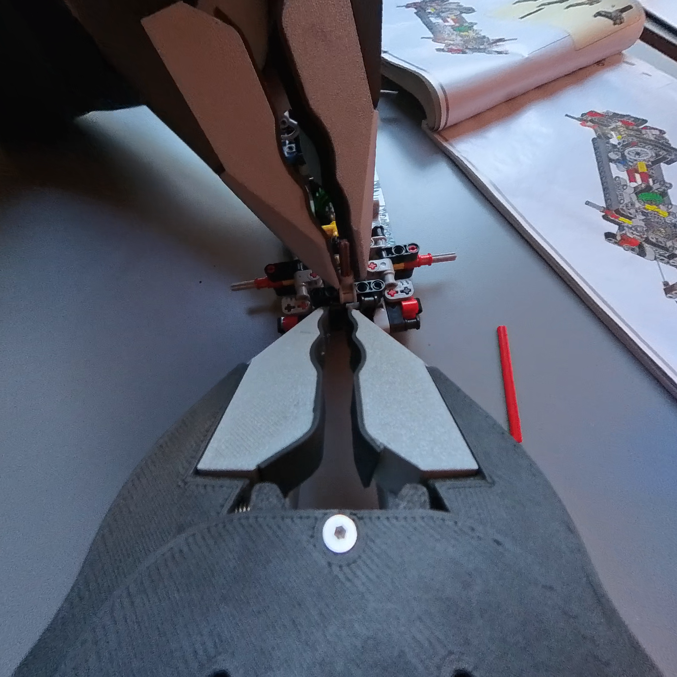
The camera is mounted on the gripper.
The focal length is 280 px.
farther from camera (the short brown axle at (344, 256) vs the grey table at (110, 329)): grey table
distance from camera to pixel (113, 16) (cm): 7.9
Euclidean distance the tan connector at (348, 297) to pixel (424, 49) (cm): 24.0
